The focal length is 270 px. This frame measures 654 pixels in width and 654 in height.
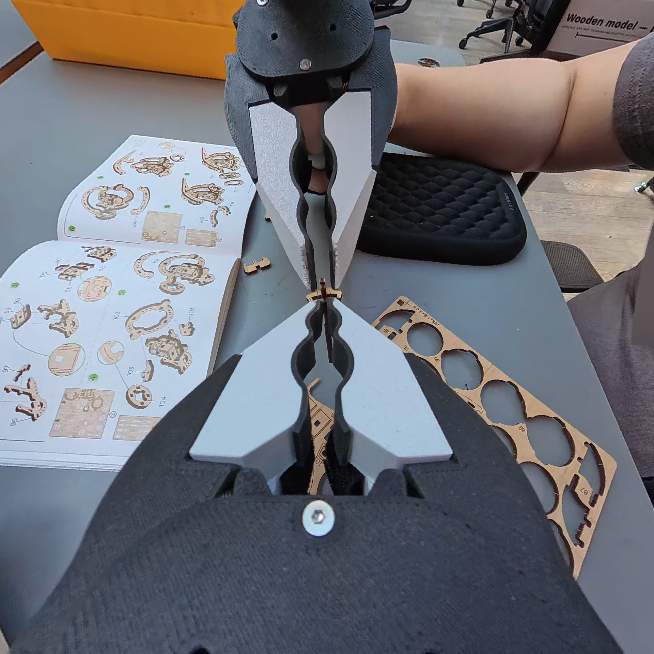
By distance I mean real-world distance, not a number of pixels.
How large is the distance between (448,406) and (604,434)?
186 mm

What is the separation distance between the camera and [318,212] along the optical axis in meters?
0.26

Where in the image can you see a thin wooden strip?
(328, 339)

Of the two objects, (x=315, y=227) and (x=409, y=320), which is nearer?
(x=409, y=320)

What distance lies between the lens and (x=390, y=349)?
0.10 m

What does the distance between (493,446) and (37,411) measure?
0.22m

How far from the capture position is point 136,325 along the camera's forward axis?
0.571ft

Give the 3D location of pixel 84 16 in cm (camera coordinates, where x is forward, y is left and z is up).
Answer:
(30.0, 26.5, 33.9)

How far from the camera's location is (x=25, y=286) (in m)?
0.18

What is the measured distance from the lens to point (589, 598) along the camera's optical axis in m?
0.14

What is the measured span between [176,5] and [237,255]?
0.992 ft

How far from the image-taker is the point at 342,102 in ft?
0.47

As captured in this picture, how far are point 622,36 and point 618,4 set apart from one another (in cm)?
4.3

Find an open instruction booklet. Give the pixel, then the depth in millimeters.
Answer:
(106, 318), 174 millimeters

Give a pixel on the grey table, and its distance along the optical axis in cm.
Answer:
(460, 283), 23.0 cm

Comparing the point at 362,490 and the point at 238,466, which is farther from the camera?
the point at 362,490

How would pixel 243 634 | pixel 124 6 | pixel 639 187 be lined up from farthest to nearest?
pixel 639 187 → pixel 124 6 → pixel 243 634

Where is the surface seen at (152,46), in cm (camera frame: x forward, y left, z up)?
(32.2, 20.5, 32.9)

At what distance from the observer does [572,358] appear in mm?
205

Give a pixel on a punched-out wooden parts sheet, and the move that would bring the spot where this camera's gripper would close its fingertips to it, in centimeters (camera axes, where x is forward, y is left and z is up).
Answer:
(495,407), offset (2.9, -11.2, -6.7)

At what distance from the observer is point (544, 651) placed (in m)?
0.04
